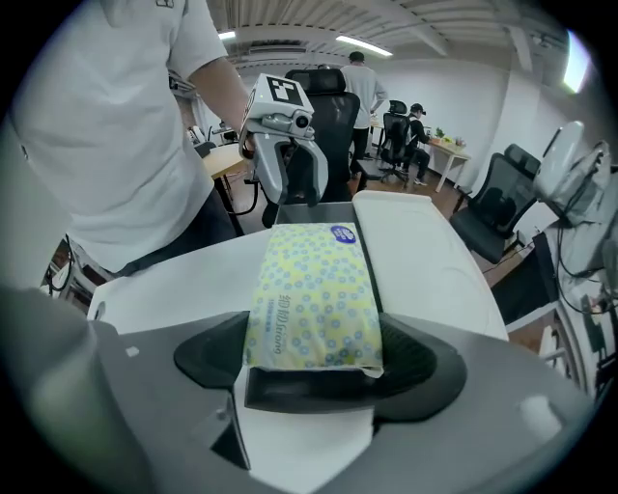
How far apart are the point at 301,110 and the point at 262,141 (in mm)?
74

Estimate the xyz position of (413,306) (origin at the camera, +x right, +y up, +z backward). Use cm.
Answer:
(9.0, -5.3, -10.6)

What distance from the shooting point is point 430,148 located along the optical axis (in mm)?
1970

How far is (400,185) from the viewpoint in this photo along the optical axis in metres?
1.876

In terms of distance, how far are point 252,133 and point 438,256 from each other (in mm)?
268

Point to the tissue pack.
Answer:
(311,288)

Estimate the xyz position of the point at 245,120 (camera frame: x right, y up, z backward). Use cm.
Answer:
(-8.3, 16.1, -14.3)

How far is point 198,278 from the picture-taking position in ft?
0.681

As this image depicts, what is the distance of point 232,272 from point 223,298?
4.5 centimetres

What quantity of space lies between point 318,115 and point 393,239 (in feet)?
2.808

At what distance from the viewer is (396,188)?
181.8 centimetres

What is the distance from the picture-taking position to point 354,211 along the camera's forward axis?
0.698ft

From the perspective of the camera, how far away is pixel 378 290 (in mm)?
123

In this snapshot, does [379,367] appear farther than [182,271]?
No

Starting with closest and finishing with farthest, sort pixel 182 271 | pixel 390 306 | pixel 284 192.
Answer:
1. pixel 390 306
2. pixel 284 192
3. pixel 182 271

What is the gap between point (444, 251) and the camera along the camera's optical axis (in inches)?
5.52

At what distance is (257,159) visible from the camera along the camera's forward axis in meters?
0.148

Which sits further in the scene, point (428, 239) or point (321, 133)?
point (321, 133)
